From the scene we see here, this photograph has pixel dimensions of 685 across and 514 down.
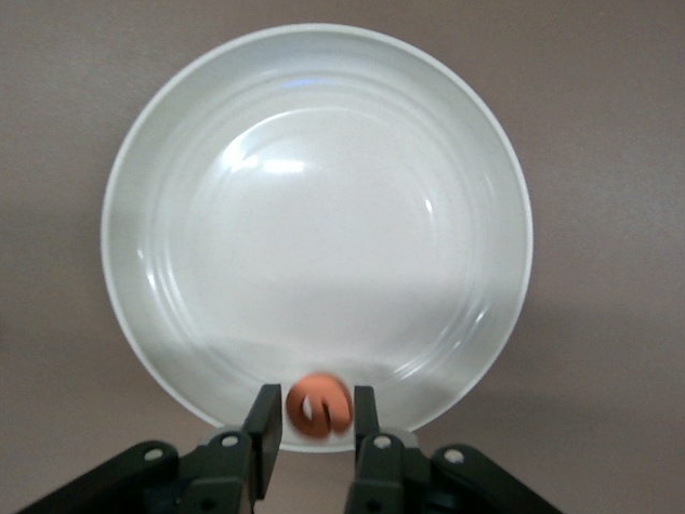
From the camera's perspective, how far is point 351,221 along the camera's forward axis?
8.34 inches

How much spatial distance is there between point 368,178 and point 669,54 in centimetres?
16.7

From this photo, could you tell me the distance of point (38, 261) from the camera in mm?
216

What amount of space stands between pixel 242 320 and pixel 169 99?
0.111m

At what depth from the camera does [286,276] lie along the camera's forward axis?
0.215 metres

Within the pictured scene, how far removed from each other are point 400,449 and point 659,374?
0.202m

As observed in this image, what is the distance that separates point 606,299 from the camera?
0.226 meters

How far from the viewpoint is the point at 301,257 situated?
21.4 centimetres

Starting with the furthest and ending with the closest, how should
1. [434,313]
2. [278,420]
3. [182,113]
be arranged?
[434,313] → [182,113] → [278,420]

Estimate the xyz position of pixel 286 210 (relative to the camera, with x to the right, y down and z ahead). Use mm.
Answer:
(-28, -23, 211)

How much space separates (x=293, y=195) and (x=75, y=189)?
111 mm

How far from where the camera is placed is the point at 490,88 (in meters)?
0.211

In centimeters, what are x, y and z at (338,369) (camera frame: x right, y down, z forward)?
(-0.2, 5.9, 22.1)

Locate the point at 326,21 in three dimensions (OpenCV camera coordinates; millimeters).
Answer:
(-8, -117, 206)

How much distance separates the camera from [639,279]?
0.738 ft

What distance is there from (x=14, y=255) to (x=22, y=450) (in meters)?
0.107

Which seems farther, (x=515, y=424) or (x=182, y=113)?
(x=515, y=424)

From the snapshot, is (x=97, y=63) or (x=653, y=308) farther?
(x=653, y=308)

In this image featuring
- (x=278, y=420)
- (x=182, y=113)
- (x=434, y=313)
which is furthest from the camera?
(x=434, y=313)

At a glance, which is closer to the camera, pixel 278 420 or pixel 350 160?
pixel 278 420

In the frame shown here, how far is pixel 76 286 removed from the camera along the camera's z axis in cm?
21.8

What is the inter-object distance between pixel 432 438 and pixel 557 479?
0.079m

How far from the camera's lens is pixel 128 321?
0.195 meters
